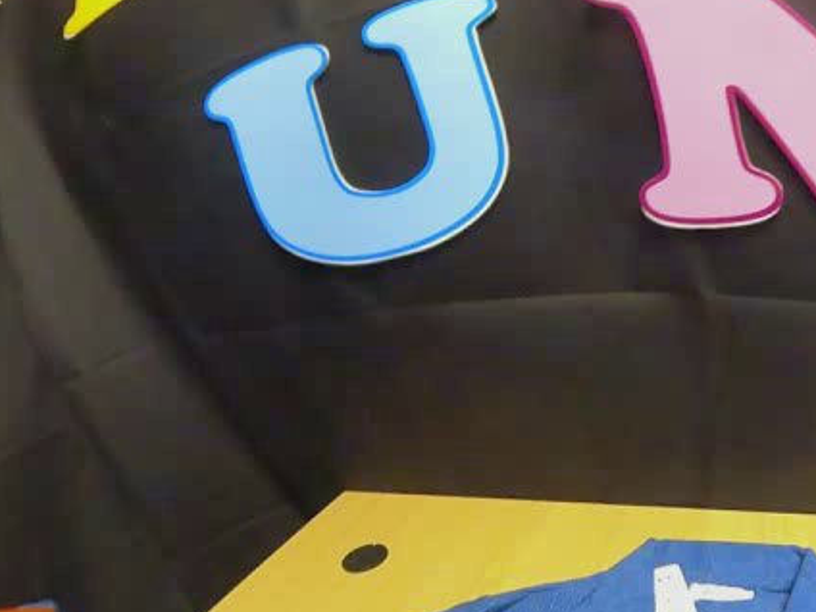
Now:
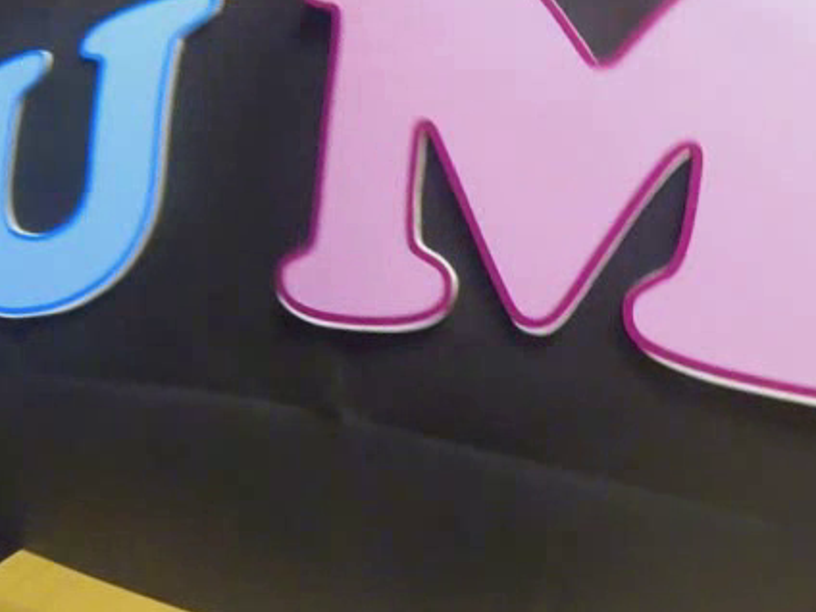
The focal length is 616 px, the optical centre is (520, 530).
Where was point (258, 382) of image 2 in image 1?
[631, 276]
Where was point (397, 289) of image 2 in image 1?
[743, 196]
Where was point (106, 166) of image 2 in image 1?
[445, 129]
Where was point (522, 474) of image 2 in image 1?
out of view
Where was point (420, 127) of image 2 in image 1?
[729, 90]
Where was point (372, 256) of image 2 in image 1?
[718, 176]
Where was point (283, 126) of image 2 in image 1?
[610, 86]
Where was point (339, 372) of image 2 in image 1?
[699, 261]
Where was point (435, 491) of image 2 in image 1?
[787, 341]
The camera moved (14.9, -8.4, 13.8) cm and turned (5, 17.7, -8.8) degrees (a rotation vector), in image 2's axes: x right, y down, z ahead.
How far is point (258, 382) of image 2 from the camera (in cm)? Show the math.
Same point in image 1: (631, 276)
Lens distortion: too large to triangulate
Depth ~ 37.5 cm
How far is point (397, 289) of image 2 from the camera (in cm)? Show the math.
Same point in image 1: (743, 196)
Lens distortion: too large to triangulate
Depth ~ 31.7 cm
